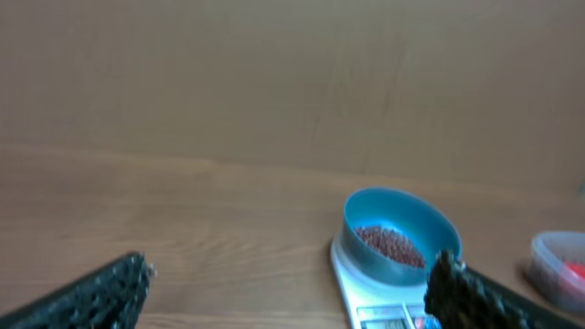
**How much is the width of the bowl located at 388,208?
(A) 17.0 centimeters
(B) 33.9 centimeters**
(A) 17.0 centimeters

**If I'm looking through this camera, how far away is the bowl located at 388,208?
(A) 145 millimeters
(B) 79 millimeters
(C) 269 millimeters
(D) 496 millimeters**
(D) 496 millimeters

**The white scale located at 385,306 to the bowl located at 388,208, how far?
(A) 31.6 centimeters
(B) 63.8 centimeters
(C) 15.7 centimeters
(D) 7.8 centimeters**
(C) 15.7 centimeters

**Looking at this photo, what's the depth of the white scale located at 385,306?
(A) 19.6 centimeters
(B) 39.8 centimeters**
(B) 39.8 centimeters

